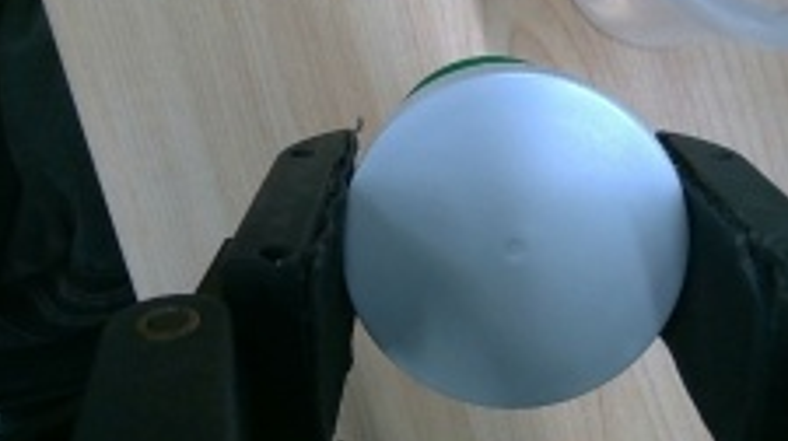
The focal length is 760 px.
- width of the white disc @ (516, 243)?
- Approximately 3.8 centimeters
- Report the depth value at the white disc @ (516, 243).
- Approximately 8.4 centimeters
